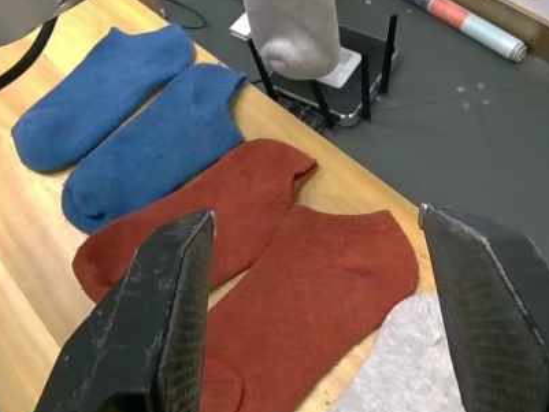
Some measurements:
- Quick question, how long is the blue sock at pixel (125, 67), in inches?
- 7.0 in
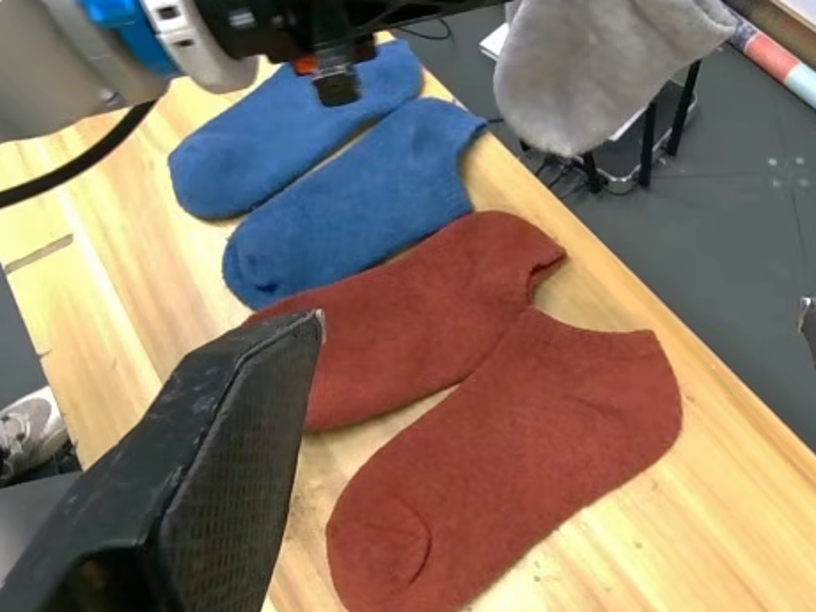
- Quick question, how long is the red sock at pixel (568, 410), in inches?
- 7.4 in
